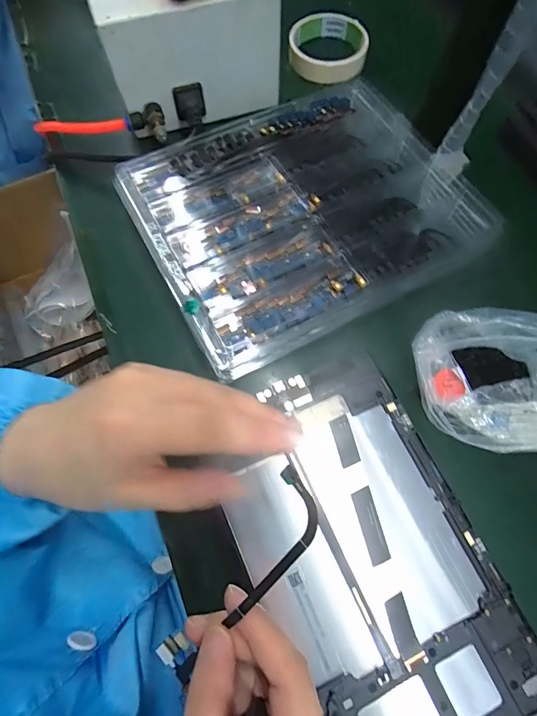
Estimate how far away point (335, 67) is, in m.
0.42
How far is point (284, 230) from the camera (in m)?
0.32
